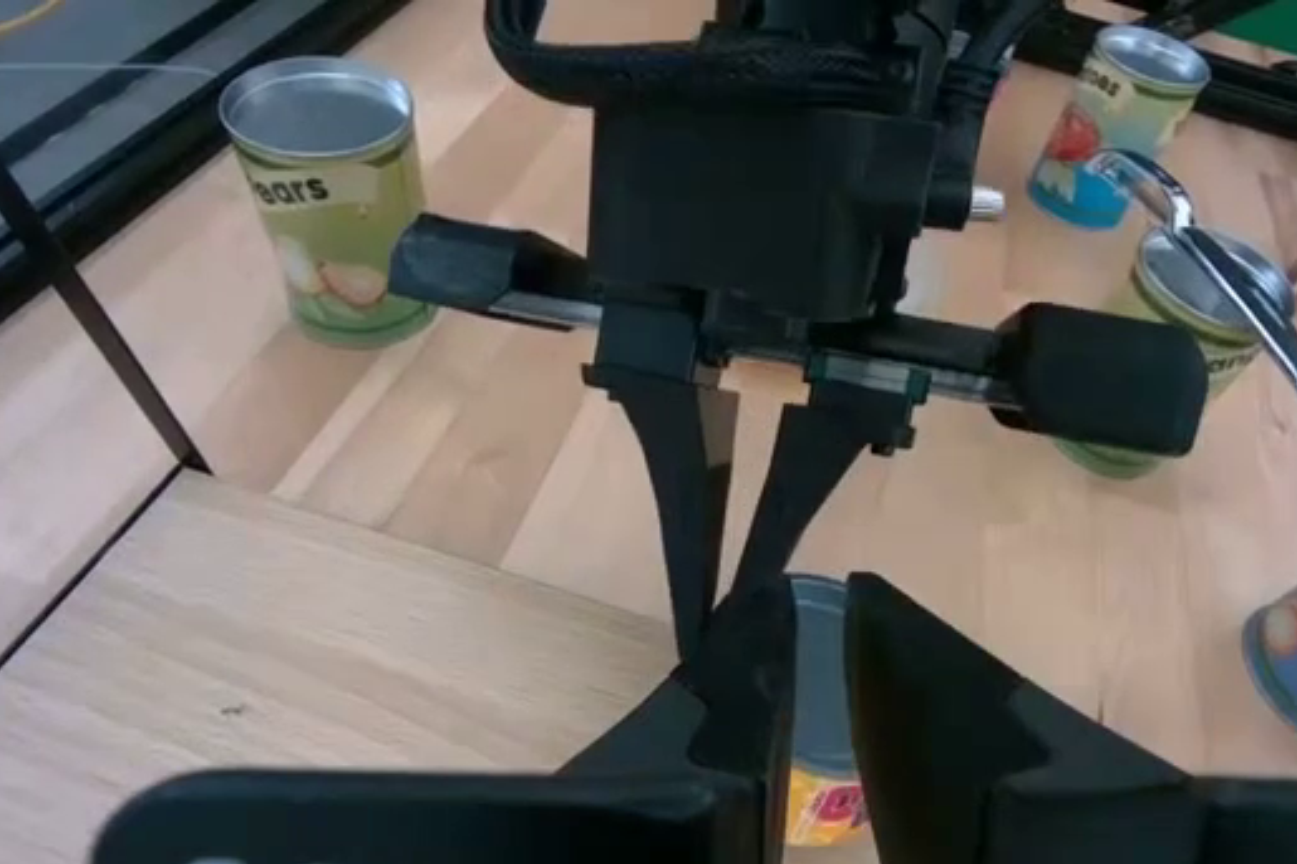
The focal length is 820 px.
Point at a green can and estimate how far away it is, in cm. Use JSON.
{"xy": [1169, 293], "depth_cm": 32.7}
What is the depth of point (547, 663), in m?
0.249
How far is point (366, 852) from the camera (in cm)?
3.6
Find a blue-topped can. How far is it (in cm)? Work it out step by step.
Pixel: (1147, 74)
Endpoints: (1069, 104), (1159, 149)
Span in the image = sqrt((1159 - 1069)^2 + (149 - 104)^2) = 101 px
Physical span ≈ 5.9 cm
Depth = focal length * physical span / span in the image = 820 * 5.9 / 101 = 47.9 cm
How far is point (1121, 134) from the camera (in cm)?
47.5
